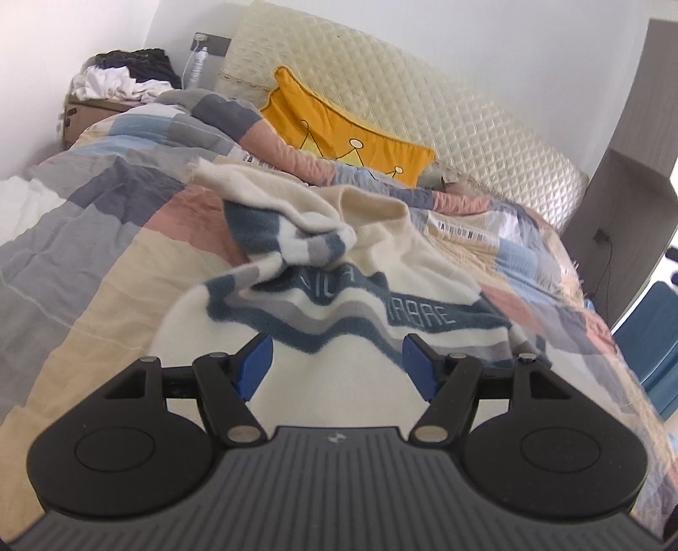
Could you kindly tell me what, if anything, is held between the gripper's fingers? Nothing appears to be held.
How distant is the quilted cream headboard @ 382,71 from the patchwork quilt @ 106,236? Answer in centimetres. 114.8 cm
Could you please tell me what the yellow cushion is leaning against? The yellow cushion is leaning against the cream quilted headboard.
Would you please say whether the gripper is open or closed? It is open.
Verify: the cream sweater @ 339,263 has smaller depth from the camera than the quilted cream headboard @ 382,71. yes
